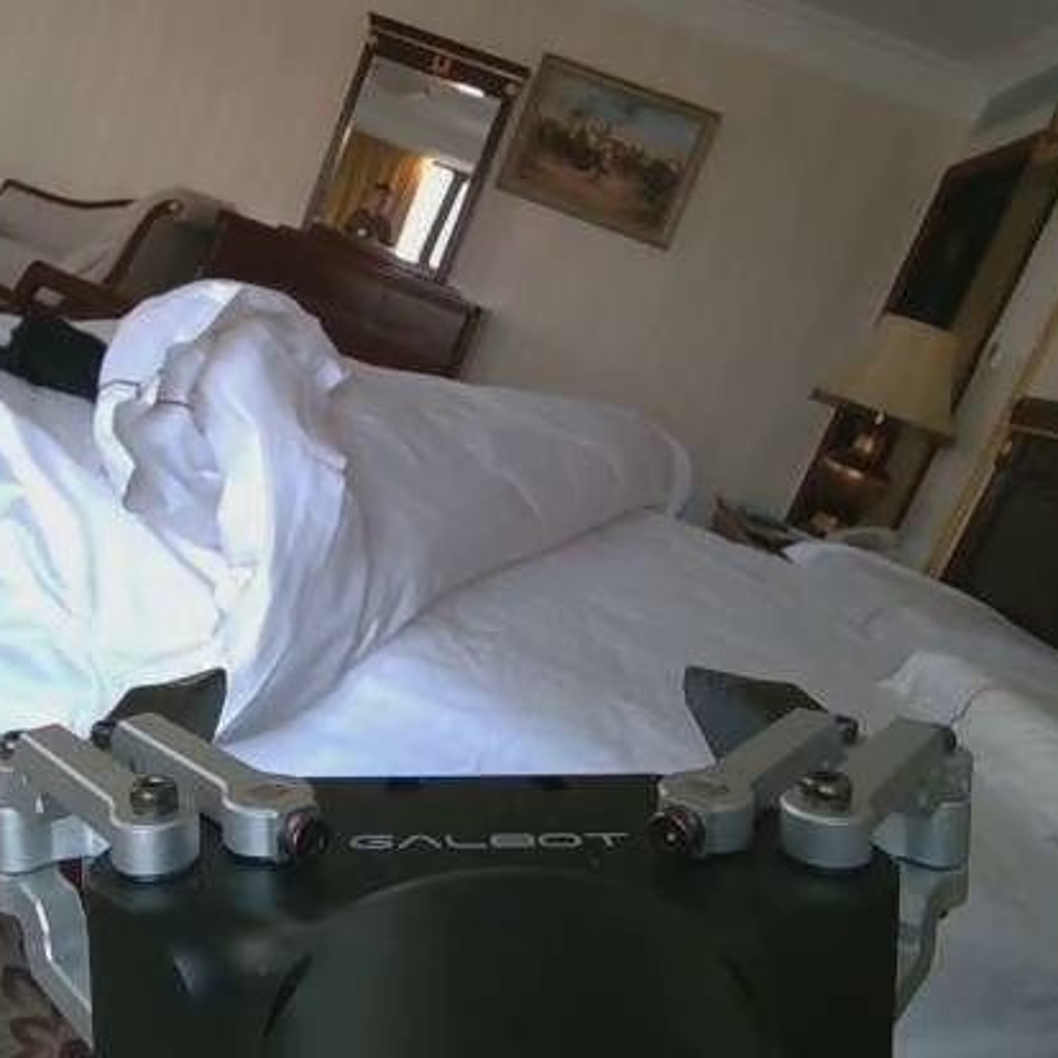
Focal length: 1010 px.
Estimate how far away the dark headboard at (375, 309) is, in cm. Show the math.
True size ≈ 114.3 cm
Edge pixels: (217, 230), (466, 355)
Size in the image = sqrt((466 - 217)^2 + (355 - 230)^2) = 279 px
Distance from the camera = focal length * true size / size in the image = 1010 * 114.3 / 279 = 413.8 cm
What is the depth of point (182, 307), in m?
1.053
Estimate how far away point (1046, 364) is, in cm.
268.3
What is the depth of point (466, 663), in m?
1.046
